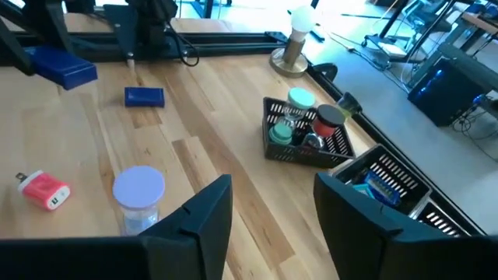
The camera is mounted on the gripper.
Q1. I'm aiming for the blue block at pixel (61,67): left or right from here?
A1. It's left for the blue block at pixel (61,67).

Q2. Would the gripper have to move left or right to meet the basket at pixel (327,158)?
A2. Confirmed: right.

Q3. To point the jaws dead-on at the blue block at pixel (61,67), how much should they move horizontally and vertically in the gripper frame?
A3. It's 0.187 m left and 0.037 m up in the gripper's frame.

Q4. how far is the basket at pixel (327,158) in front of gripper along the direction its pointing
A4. 0.283 m along the approach axis.

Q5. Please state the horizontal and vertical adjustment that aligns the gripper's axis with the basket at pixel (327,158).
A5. To line the gripper up with the basket at pixel (327,158) in its own frame, it should move 0.110 m right and 0.121 m down.

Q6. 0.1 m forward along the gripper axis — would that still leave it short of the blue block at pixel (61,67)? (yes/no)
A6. Yes.

